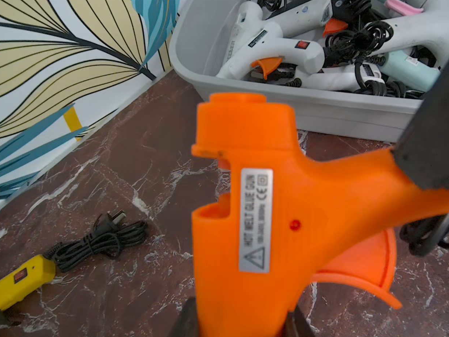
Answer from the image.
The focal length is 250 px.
(1) The white glue gun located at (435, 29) is the destination. Which way should the grey label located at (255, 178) be pushed: left or right?
Solution: right
(2) In this wrist-camera image, is the white glue gun farther from the camera than the grey label or closer to it?
Solution: farther
(3) which way does the grey label move in the image to get to the white glue gun, up or down?
Solution: up
